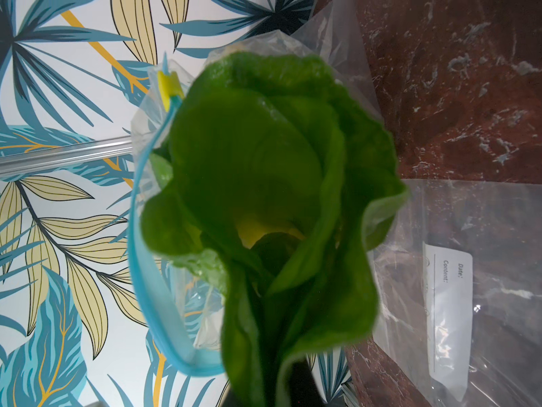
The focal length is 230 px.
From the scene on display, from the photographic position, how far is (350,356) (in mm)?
526

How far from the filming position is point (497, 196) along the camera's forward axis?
17.9 centimetres

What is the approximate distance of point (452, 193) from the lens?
21.3 centimetres

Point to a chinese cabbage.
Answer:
(261, 169)

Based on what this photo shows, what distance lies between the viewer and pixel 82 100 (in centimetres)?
47.3

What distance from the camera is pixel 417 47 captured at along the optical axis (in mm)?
215

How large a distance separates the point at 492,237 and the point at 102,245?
73.5cm

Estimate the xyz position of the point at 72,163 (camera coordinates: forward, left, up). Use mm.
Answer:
(604, 528, 99)

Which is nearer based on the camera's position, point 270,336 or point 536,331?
point 270,336

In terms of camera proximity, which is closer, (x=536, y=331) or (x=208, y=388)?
(x=536, y=331)

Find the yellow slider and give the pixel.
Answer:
(169, 88)

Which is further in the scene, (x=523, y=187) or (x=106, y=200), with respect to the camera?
(x=106, y=200)

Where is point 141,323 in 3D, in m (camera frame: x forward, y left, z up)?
(0.568, 0.320, -0.277)

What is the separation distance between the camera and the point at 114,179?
62.2 cm

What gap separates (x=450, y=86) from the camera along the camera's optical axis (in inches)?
7.64

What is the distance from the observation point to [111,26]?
1.154ft

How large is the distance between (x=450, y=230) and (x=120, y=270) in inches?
26.64

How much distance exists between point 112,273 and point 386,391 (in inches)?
25.27

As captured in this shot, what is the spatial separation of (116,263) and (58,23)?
1.544 feet
